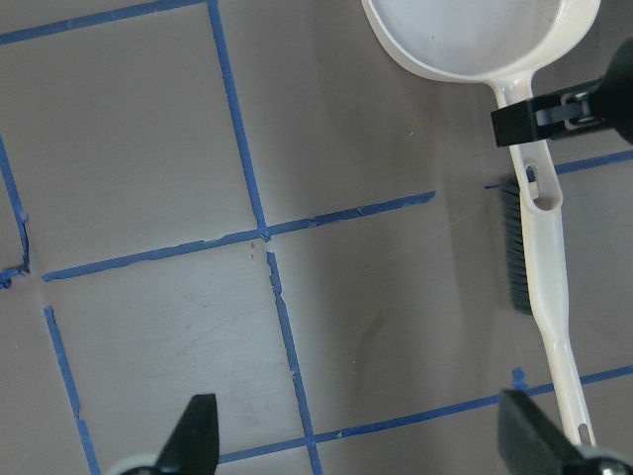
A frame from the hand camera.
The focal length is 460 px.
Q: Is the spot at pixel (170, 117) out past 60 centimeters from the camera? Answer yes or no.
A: no
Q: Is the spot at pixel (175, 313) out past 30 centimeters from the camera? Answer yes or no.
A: yes
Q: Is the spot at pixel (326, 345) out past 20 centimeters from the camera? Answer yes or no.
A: yes
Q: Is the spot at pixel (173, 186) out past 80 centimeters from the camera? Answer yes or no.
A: no
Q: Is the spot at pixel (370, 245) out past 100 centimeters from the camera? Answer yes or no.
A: no
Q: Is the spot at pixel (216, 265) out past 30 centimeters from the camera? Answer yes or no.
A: yes
